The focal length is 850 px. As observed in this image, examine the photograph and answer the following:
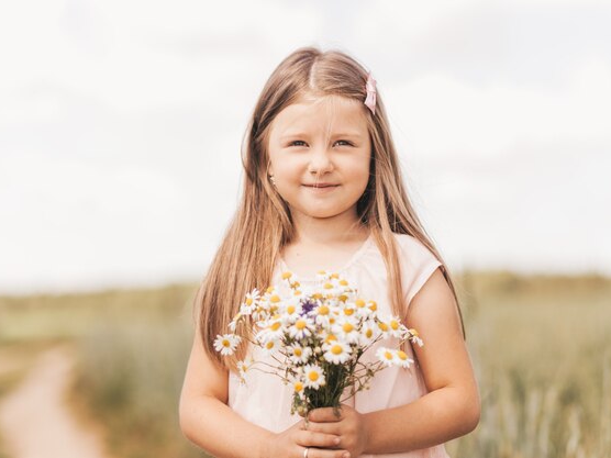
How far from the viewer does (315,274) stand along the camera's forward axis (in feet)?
9.57

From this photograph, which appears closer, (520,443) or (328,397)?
(328,397)

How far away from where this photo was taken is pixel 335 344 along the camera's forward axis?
223 cm

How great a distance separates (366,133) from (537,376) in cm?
486

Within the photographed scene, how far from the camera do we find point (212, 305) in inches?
122

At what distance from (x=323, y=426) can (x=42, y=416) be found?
10.9 metres

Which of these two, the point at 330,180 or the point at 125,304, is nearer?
the point at 330,180

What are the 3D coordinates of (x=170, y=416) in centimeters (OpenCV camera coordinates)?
(-146, 204, 925)

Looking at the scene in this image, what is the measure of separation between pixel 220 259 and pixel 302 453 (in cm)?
95

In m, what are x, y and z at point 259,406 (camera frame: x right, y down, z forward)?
(-0.15, 0.60, 2.86)

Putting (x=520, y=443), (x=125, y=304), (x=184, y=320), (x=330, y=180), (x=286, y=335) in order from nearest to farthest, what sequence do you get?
(x=286, y=335) → (x=330, y=180) → (x=520, y=443) → (x=184, y=320) → (x=125, y=304)

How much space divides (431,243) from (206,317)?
855 millimetres

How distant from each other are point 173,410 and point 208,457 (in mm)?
1299

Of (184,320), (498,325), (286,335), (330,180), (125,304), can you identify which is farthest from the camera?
(125,304)

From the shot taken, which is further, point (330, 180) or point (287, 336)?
point (330, 180)

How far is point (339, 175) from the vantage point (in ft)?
9.30

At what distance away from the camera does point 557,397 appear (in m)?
6.27

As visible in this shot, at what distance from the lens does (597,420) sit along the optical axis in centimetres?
563

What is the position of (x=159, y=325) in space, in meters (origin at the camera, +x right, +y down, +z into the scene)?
(-2.30, 1.52, 13.44)

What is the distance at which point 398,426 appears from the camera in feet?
8.76

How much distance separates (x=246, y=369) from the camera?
2.74 metres

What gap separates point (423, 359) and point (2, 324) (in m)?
19.3

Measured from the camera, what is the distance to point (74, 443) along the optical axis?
10.7 meters
